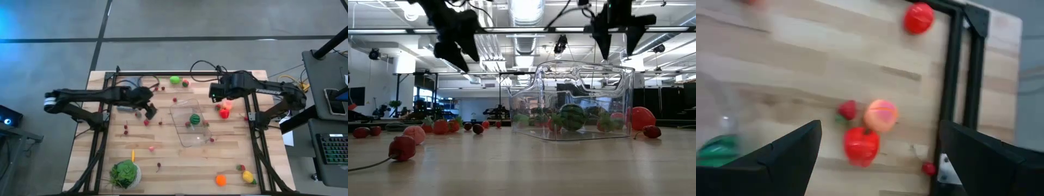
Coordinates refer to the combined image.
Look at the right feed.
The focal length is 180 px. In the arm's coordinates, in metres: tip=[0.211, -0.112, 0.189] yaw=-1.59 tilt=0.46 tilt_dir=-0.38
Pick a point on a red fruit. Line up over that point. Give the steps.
Red fruit: at (862, 146)
Spot straight below the gripper: (855, 116)
Gap right in the image ≈ 0.008 m
Gap up in the image ≈ -0.044 m
Image right, in the arm's axes = (cos(yaw), sin(yaw)) = (cos(-1.59), sin(-1.59)) = (-0.019, -1.000)
Image up, in the arm's axes = (-sin(yaw), cos(yaw)) = (1.000, -0.019)
Move = gap right · image right + gap up · image up = 0.008 · (-0.019, -1.000) + (-0.044) · (1.000, -0.019) = (-0.044, -0.007) m
Goal = tip + move = (0.211, -0.112) + (-0.044, -0.007) = (0.167, -0.119) m
Length of the move = √((-0.044)² + (-0.007)²) = 0.045 m
Lined up already (within 0.02 m)? 0.045 ≥ 0.02, so no
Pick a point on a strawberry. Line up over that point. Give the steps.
Strawberry: at (847, 110)
Spot straight below the gripper: (855, 116)
Gap right in the image ≈ -0.014 m
Gap up in the image ≈ 0.010 m
Image right, in the arm's axes = (cos(yaw), sin(yaw)) = (cos(-1.59), sin(-1.59)) = (-0.019, -1.000)
Image up, in the arm's axes = (-sin(yaw), cos(yaw)) = (1.000, -0.019)
Move = gap right · image right + gap up · image up = -0.014 · (-0.019, -1.000) + 0.010 · (1.000, -0.019) = (0.010, 0.014) m
Goal = tip + move = (0.211, -0.112) + (0.010, 0.014) = (0.221, -0.098) m
Length of the move = √(0.010² + 0.014²) = 0.017 m
Lined up already (within 0.02 m)? 0.017 < 0.02, so yes
